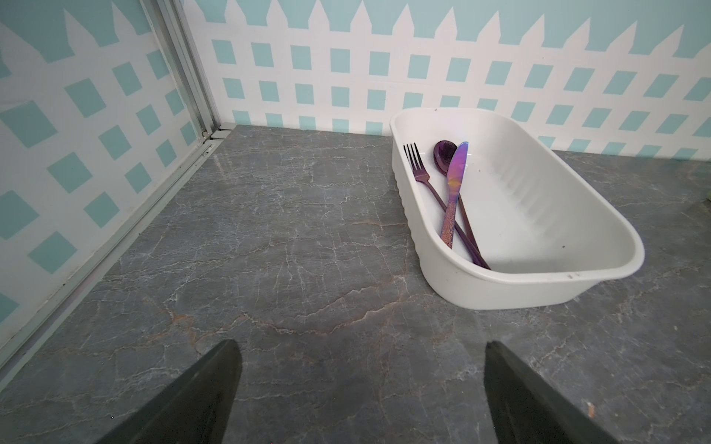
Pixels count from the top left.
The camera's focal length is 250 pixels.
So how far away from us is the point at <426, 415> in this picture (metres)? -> 0.161m.
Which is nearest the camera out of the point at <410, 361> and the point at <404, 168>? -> The point at <410, 361>.
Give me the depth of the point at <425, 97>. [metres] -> 0.406m.
